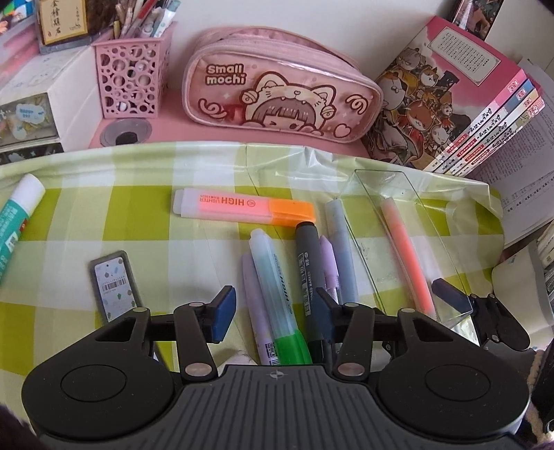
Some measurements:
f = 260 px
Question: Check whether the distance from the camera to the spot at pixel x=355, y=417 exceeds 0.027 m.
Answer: yes

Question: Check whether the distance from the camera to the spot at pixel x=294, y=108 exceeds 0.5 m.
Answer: no

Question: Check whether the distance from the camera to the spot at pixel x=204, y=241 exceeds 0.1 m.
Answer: yes

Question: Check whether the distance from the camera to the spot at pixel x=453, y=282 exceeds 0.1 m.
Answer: yes

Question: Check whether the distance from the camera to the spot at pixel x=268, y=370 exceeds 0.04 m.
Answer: yes

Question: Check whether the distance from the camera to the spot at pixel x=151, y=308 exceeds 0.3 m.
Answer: no

